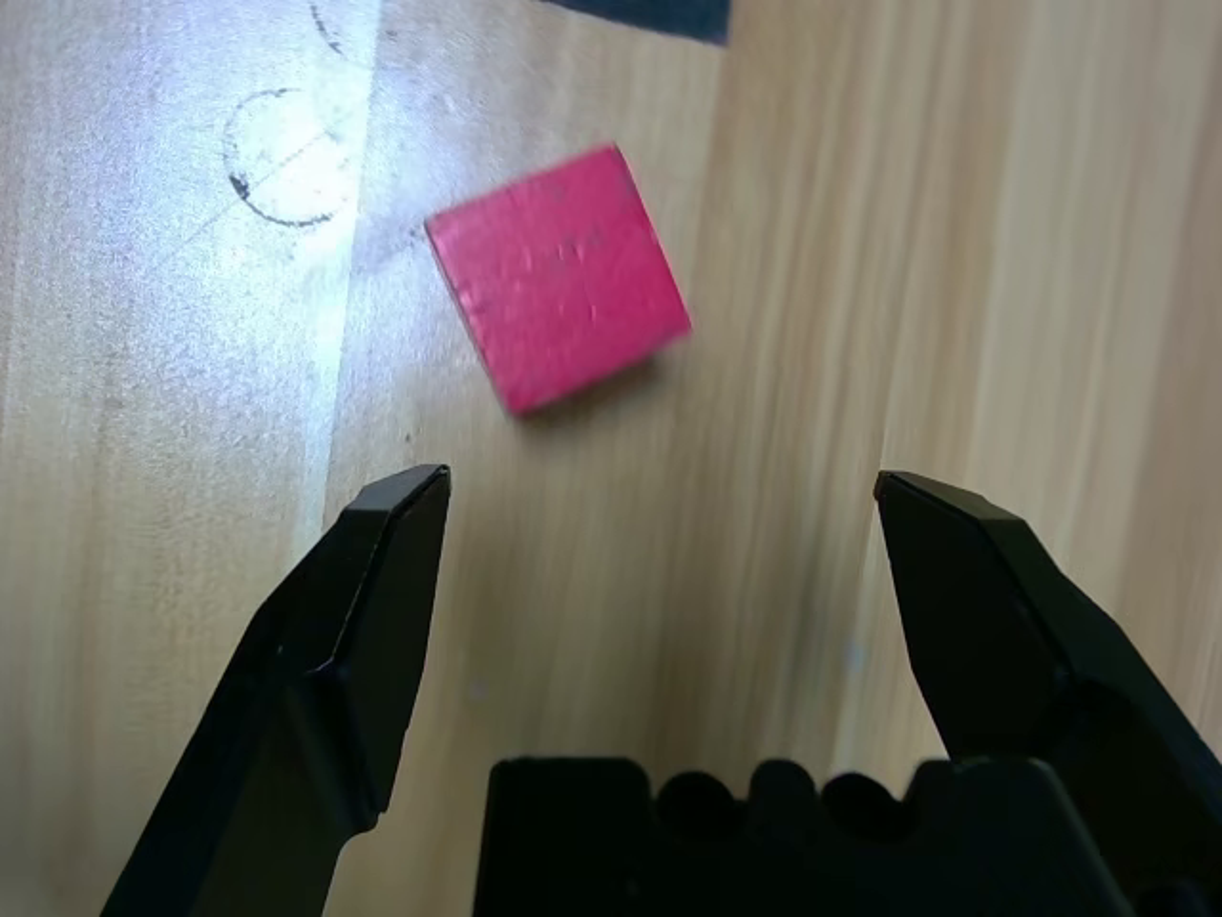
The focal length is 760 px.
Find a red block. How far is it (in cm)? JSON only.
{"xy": [554, 262], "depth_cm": 14.1}
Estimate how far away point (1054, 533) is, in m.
0.201
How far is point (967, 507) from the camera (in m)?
0.105
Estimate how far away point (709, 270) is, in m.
0.184
